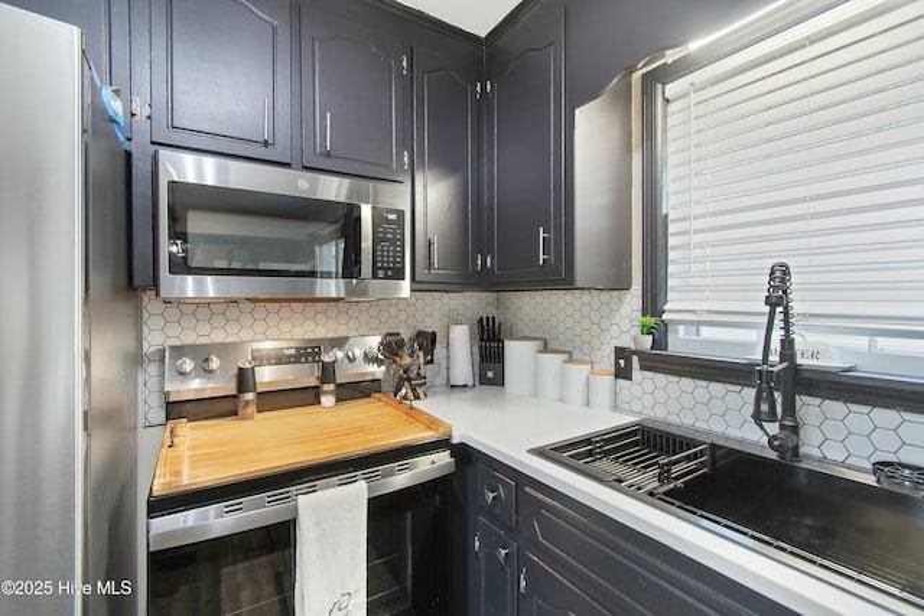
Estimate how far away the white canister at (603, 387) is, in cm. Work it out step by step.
Edge pixels: (601, 369), (601, 409)
True size ≈ 16.0 cm
Size in pixels = 409 - 369 = 40 px
Focal length ≈ 410 px
Depth = focal length × true size / size in pixels = 410 × 16.0 / 40 = 164.0 cm
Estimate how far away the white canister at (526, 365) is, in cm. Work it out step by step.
Edge pixels: (524, 336), (524, 395)
True size ≈ 27.2 cm
Size in pixels = 395 - 336 = 59 px
Depth = focal length × true size / size in pixels = 410 × 27.2 / 59 = 189.0 cm
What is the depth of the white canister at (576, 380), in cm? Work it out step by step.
Edge pixels: (577, 359), (574, 405)
True size ≈ 18.9 cm
Size in pixels = √((577 - 574)² + (405 - 359)²) = 46 px
Depth = focal length × true size / size in pixels = 410 × 18.9 / 46 = 168.5 cm
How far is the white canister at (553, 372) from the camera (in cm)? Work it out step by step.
Edge pixels: (554, 349), (545, 399)
True size ≈ 22.1 cm
Size in pixels = √((554 - 545)² + (399 - 349)²) = 51 px
Depth = focal length × true size / size in pixels = 410 × 22.1 / 51 = 177.7 cm
